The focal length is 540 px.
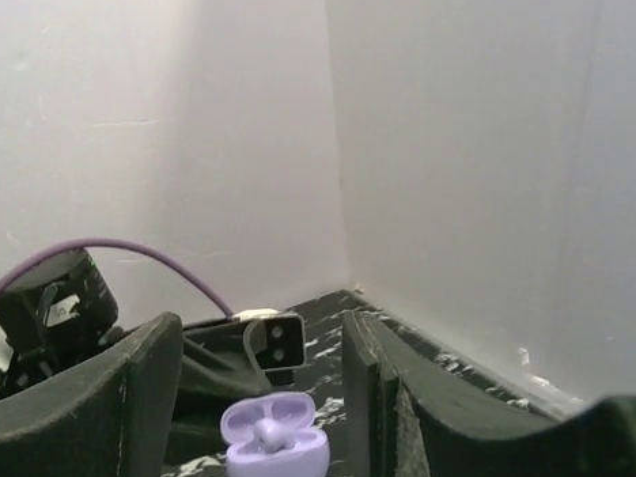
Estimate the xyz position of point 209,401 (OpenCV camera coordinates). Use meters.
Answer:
(-0.060, 0.090, 0.289)

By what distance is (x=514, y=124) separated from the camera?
1.909ft

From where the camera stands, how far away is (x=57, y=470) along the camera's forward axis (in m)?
0.070

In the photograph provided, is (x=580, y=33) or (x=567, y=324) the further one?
(x=567, y=324)

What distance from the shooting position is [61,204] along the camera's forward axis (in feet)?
2.260

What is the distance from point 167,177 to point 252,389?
1.755 feet

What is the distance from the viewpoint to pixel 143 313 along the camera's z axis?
775 millimetres

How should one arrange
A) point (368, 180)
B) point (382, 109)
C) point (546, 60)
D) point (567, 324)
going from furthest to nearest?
point (368, 180) → point (382, 109) → point (567, 324) → point (546, 60)

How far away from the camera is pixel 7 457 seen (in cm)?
5.7

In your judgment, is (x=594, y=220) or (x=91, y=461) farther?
(x=594, y=220)

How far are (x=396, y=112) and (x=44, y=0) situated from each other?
0.460m

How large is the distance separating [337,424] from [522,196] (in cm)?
32.1

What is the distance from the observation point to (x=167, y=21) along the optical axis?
70.2 cm

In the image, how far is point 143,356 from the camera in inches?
4.56

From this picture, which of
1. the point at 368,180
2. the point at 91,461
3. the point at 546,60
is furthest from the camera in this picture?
the point at 368,180

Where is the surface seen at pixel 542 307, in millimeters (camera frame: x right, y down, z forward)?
(249, 77, 602)

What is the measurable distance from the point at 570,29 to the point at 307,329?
0.502 metres

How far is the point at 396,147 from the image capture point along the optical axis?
0.758 metres

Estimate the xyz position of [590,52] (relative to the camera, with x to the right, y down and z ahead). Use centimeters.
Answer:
(24.2, -16.5, 49.3)

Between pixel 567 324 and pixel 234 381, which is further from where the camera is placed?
pixel 567 324

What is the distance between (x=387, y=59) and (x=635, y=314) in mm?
431

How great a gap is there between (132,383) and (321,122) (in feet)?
2.532

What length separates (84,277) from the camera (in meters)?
0.341
